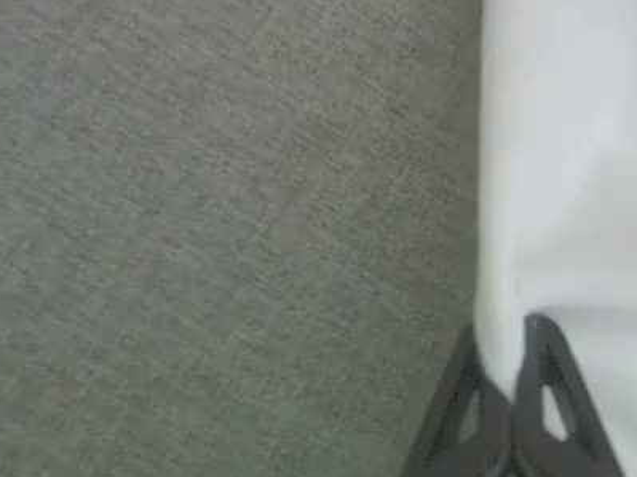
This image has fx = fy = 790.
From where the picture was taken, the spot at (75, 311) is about 142 mm away.
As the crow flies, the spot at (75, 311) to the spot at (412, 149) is 68 mm.
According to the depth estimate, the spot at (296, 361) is 141 mm from the camera.
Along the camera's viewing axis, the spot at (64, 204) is 148 mm out.
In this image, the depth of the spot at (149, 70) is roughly 158 mm.
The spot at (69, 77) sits 157 mm from the camera.
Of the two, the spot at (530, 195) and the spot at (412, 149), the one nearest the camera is the spot at (530, 195).
